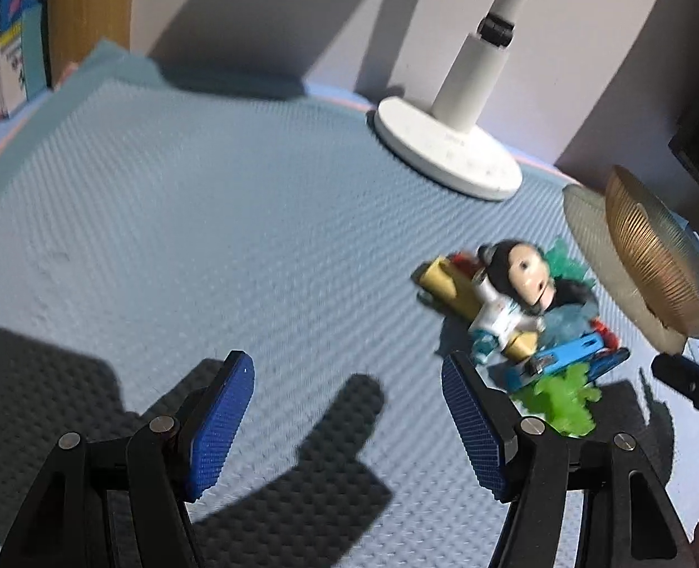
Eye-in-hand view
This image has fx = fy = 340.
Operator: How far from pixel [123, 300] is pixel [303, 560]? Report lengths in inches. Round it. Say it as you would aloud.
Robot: Five inches.
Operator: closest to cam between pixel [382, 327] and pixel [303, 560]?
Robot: Pixel [303, 560].
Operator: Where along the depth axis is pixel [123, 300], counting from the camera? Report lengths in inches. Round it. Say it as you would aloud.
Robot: Five inches.
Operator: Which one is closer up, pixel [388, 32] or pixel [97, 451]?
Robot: Pixel [97, 451].
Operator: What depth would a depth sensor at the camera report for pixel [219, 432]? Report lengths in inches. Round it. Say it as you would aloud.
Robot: Three inches.
